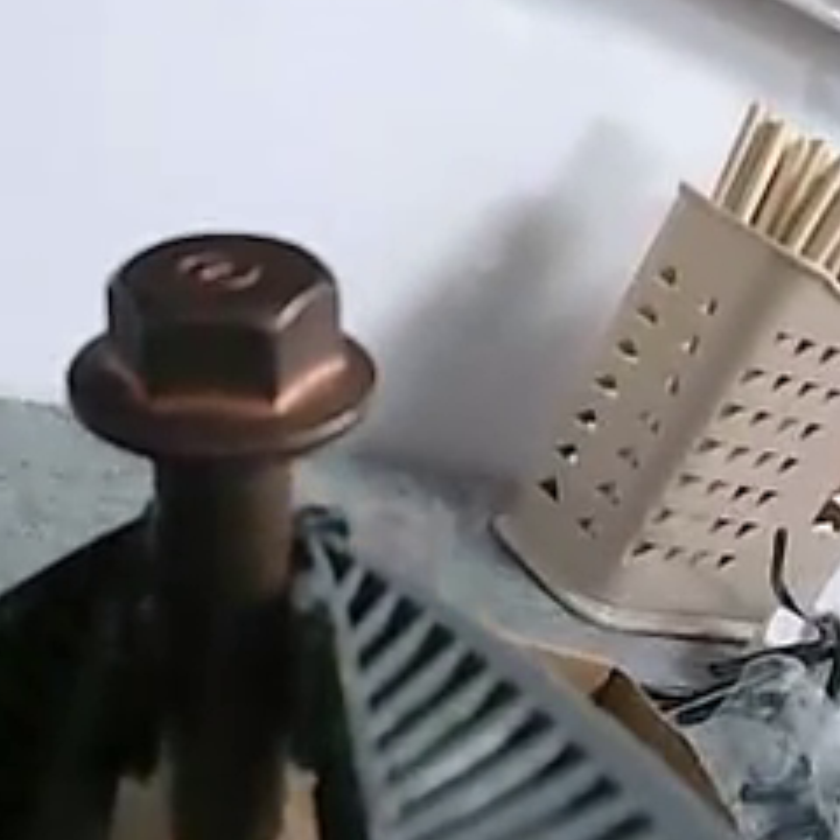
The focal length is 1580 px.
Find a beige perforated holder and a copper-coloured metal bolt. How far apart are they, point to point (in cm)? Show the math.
Beige perforated holder: at (757, 400), depth ~ 57.7 cm
Copper-coloured metal bolt: at (222, 369), depth ~ 10.4 cm
Difference in the image plane ~ 18.3 cm
Depth difference = 57.7 - 10.4 = 47.3 cm
Distance = sqrt(difference in the image plane**2 + depth difference**2) = sqrt(18.3**2 + 47.3**2) = 50.7 cm
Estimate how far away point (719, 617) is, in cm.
62.8
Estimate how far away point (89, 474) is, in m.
0.506
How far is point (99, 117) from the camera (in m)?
0.508
